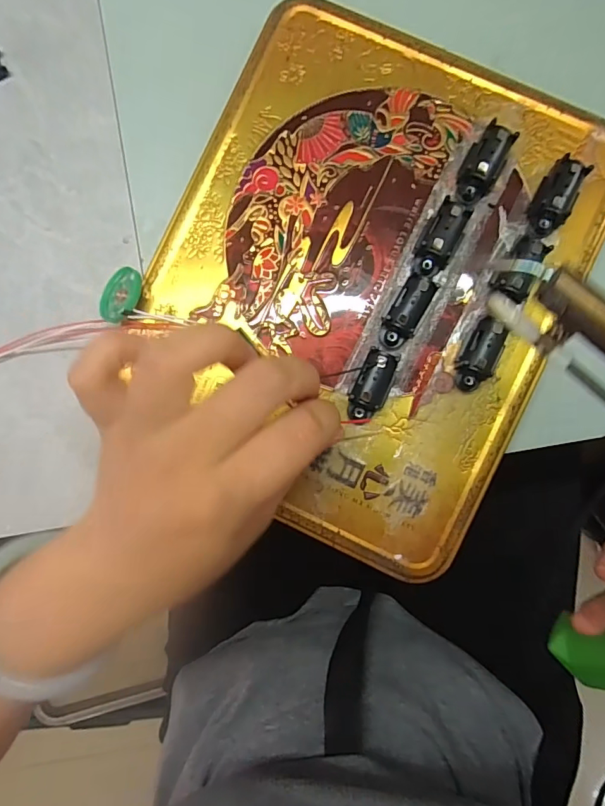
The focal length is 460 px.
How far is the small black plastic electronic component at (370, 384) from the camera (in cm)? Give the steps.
Edge pixels: (386, 351), (356, 419)
Physical span ≈ 3.4 cm
Span in pixels = √((386 - 356)² + (419 - 351)²) = 74 px
Depth = focal length · physical span / span in pixels = 460 · 3.4 / 74 = 21.1 cm
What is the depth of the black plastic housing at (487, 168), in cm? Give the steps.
Edge pixels: (503, 126), (462, 203)
Physical span ≈ 4.0 cm
Span in pixels = √((503 - 462)² + (203 - 126)²) = 87 px
Depth = focal length · physical span / span in pixels = 460 · 4.0 / 87 = 21.1 cm
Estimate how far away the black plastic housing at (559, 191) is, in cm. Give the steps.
Edge pixels: (575, 158), (535, 236)
Physical span ≈ 4.0 cm
Span in pixels = √((575 - 535)² + (236 - 158)²) = 88 px
Depth = focal length · physical span / span in pixels = 460 · 4.0 / 88 = 20.9 cm
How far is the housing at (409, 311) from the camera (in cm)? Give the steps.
Edge pixels: (425, 277), (387, 348)
Physical span ≈ 3.7 cm
Span in pixels = √((425 - 387)² + (348 - 277)²) = 81 px
Depth = focal length · physical span / span in pixels = 460 · 3.7 / 81 = 21.0 cm
